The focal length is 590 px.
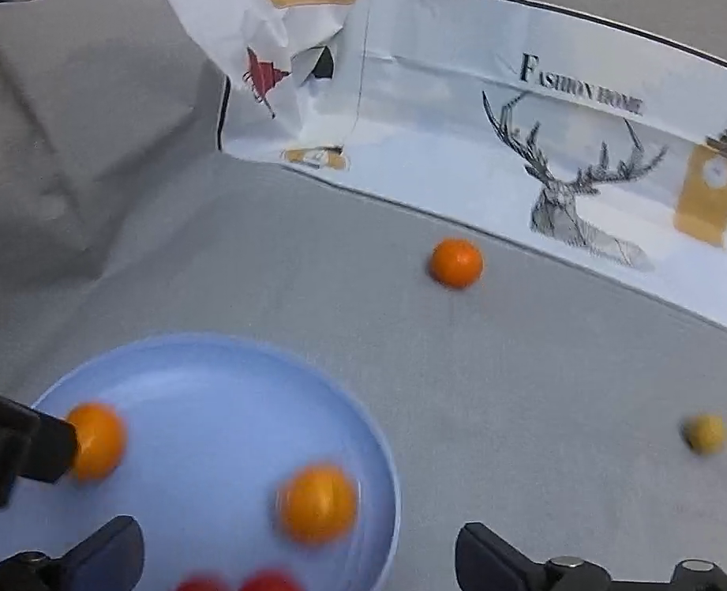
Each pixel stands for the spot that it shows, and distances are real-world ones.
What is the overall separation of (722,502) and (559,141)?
378mm

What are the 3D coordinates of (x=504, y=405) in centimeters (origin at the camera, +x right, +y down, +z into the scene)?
(8.6, 6.5, 34.9)

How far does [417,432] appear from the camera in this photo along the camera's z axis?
1.069ft

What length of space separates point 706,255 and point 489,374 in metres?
0.315

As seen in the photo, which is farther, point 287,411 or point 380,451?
point 287,411

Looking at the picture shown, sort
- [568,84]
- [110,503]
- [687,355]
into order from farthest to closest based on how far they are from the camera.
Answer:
[568,84], [687,355], [110,503]

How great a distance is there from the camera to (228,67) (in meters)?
0.476

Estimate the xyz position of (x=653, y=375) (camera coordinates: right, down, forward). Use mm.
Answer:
(208, 50, 384)

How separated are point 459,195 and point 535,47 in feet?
0.570

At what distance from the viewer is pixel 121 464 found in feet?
0.892

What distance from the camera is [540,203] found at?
1.774 ft

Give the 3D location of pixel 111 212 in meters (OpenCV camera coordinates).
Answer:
(-0.173, -0.063, 0.386)

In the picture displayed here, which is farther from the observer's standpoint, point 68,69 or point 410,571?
point 68,69

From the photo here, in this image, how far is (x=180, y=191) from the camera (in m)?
0.467

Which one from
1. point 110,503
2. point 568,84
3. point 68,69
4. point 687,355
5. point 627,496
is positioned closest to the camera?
point 110,503

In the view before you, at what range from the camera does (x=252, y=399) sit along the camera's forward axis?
0.312 meters

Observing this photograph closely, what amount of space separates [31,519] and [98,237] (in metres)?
0.207

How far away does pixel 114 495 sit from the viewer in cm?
25.8

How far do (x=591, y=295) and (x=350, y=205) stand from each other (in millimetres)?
210

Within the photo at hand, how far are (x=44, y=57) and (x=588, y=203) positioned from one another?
18.89 inches

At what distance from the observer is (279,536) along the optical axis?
0.255 m

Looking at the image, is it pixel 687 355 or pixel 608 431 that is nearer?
pixel 608 431

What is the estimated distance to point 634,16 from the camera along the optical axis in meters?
0.479
